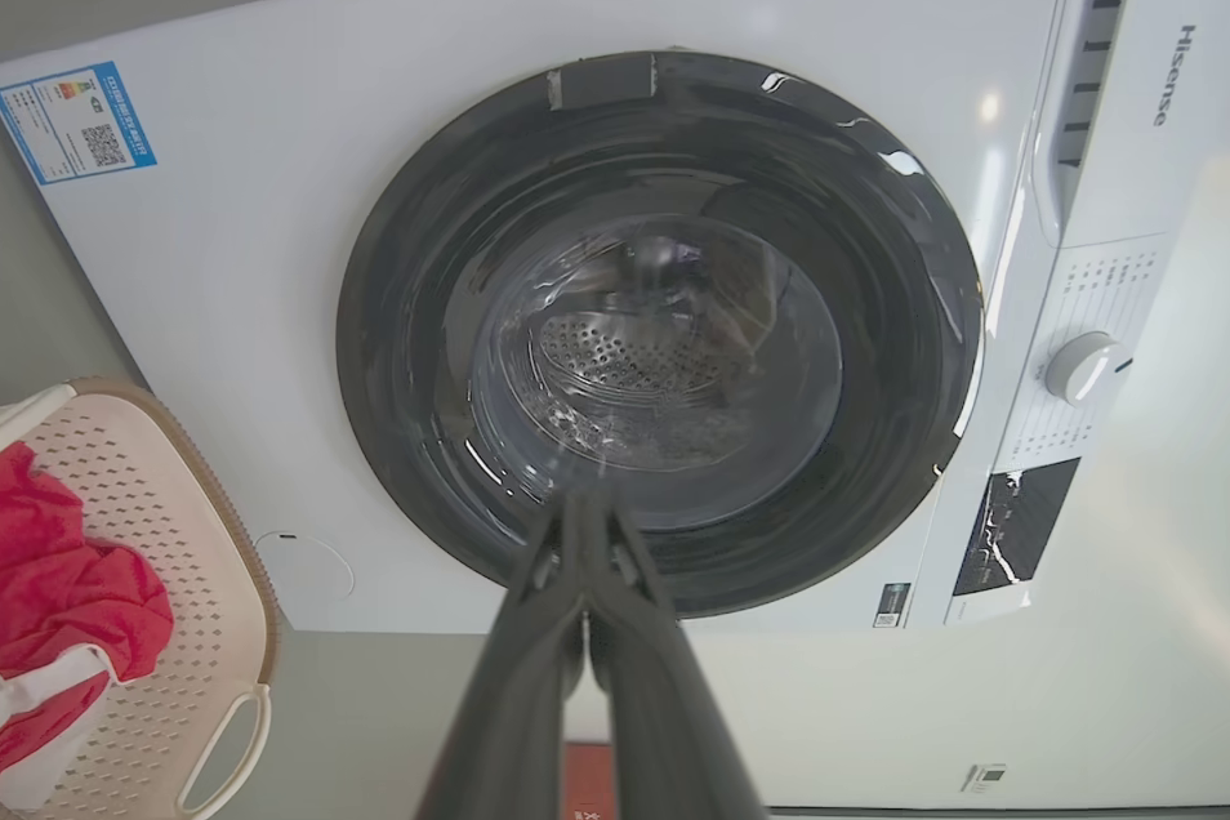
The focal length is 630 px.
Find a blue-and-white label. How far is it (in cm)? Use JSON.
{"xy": [68, 111], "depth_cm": 43.1}
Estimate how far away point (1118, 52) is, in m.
0.342
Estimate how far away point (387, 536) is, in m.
0.635
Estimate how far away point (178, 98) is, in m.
0.416
